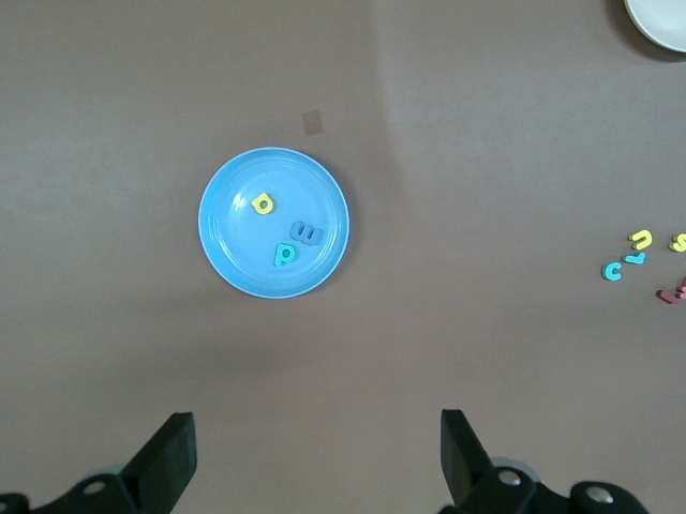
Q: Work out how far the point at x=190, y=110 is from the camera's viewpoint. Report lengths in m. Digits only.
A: 0.546
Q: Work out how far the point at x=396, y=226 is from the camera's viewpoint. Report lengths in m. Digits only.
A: 0.567
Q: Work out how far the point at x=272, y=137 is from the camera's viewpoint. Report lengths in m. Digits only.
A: 0.551
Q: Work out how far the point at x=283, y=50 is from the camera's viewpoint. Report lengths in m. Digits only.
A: 0.535
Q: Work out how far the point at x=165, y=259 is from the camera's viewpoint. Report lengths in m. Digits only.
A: 0.574
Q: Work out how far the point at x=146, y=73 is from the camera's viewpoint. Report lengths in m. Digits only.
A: 0.540
